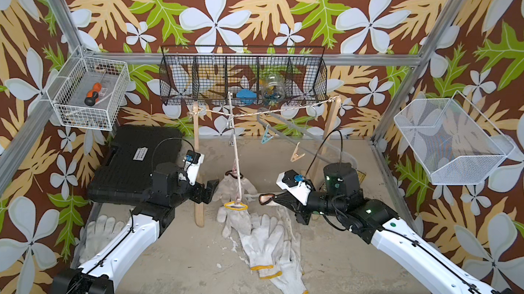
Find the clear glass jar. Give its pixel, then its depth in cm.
(274, 91), 100.2 cm
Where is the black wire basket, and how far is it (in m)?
(215, 74), 1.009 m
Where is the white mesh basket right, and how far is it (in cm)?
(454, 142), 82.7 cm
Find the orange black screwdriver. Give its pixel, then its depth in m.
(93, 96), 0.811 m
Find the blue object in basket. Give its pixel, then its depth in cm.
(245, 96), 95.9 cm
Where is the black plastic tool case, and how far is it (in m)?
(126, 170), 1.034 m
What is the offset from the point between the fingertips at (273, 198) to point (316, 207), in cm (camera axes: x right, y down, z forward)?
8.8, 0.7, -9.6
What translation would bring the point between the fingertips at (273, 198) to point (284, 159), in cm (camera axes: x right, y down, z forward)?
4.6, -10.9, 8.6
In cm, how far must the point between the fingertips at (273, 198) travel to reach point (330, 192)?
17.6
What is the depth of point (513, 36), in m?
0.652
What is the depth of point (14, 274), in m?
0.666
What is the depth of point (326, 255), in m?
0.900
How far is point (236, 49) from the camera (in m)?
0.936
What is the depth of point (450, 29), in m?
0.853
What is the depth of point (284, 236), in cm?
91.3
